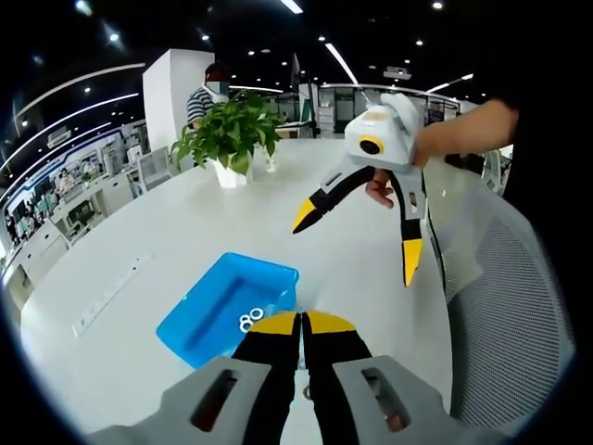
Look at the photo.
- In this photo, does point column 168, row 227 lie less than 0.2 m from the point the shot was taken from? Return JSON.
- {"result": false}
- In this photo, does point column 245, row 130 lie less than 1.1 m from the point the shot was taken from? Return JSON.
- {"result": true}
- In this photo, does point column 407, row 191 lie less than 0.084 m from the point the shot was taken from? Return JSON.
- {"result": false}
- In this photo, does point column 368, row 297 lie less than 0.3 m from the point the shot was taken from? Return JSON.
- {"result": true}
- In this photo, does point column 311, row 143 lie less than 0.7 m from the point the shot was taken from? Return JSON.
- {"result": false}
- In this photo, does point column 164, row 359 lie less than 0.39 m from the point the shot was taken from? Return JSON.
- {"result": true}
